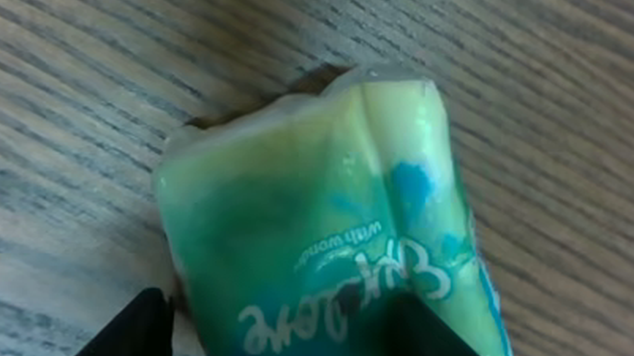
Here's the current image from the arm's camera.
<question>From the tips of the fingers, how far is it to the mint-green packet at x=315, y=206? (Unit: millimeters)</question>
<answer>27</answer>
